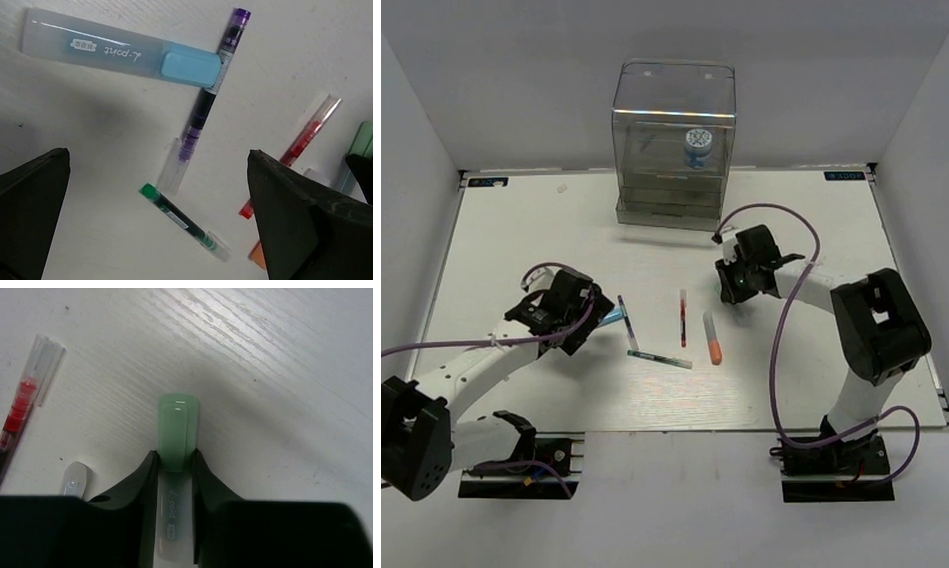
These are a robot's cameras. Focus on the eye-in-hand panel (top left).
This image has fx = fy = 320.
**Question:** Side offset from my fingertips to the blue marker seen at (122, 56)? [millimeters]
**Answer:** That's 20 mm left.

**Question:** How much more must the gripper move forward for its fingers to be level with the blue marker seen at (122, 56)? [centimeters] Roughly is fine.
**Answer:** Something like 5 cm.

